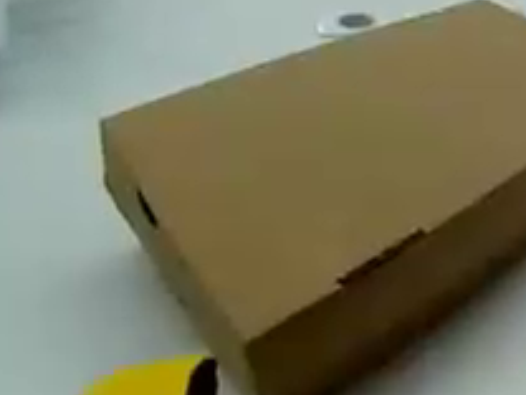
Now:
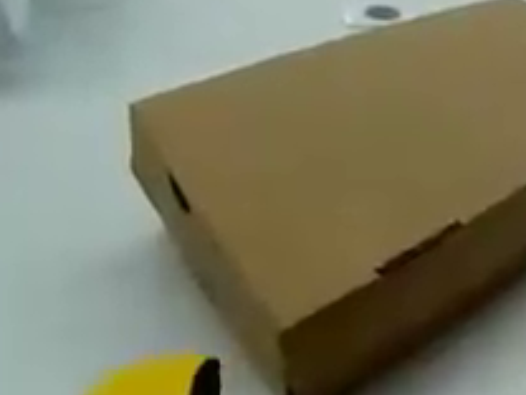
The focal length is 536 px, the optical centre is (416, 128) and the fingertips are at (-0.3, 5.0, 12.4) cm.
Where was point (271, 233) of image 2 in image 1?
[237, 245]
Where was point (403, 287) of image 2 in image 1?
[369, 297]
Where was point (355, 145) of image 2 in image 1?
[321, 156]
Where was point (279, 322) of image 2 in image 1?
[243, 335]
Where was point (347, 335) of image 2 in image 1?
[317, 346]
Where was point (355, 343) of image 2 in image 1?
[324, 353]
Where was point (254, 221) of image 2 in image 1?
[220, 233]
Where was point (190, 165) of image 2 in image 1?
[159, 180]
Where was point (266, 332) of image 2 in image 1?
[233, 345]
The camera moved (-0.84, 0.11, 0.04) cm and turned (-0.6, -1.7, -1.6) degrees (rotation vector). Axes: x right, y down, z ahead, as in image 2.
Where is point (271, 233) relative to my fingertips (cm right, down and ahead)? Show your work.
Same point in image 1: (237, 245)
Lens distortion: too large to triangulate
Estimated depth: about 18.8 cm
Right of the camera: about -5.3 cm
Down from the camera: about 3.8 cm
From the fingertips = (right, down, depth) - fingertips = (-5.3, 3.8, 18.8) - (-0.3, 5.0, 12.4) = (-5.0, -1.2, 6.4) cm
Between the fingers? no
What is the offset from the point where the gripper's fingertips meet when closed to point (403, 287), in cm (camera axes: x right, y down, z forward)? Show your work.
Same point in image 1: (369, 297)
Lens distortion: too large to triangulate
Estimated depth: about 19.6 cm
Right of the camera: about -0.5 cm
Down from the camera: about 6.0 cm
From the fingertips = (right, down, depth) - fingertips = (-0.5, 6.0, 19.6) - (-0.3, 5.0, 12.4) = (-0.2, 1.0, 7.2) cm
Between the fingers? no
